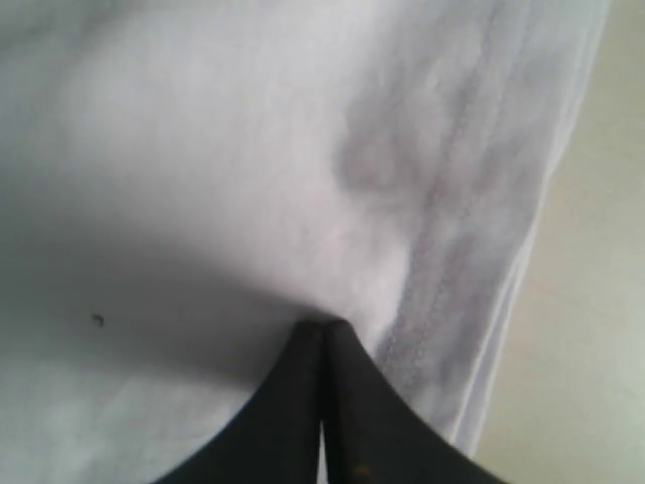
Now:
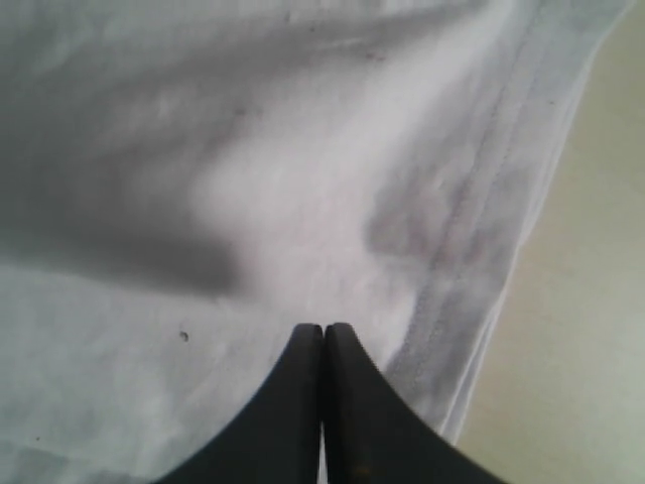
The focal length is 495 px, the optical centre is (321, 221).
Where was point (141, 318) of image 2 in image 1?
[63, 405]
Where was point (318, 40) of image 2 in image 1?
out of view
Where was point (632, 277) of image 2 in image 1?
out of view
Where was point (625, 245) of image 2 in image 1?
out of view
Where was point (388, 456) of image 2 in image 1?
on the gripper
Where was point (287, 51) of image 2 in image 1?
out of view
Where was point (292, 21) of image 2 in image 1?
out of view
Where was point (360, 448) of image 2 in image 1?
on the gripper
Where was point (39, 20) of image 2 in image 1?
out of view
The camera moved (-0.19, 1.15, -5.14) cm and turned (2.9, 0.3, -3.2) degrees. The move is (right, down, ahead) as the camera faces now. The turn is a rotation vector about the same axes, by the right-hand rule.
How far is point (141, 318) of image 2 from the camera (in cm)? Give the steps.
Match in image 1: (63, 405)
Lens distortion: small
Without the rotation = (63, 405) rotated by (-2.9, -0.3, 3.2) degrees = (44, 419)
Disparity in y = 419 - 318 = 101 px
Pixels from centre = 419 - 221 = 198 px
Depth = (focal length × move down - pixels from centre × move ahead) / disparity = (495 × 1.15 - 198 × (-5.14)) / 101 = (569.25 - (-1017.72)) / 101 = 1586.97 / 101 = 15.7 cm
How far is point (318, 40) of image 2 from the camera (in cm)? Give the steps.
Match in image 1: out of view, so can't triangulate
Depth ≈ 14.1 cm
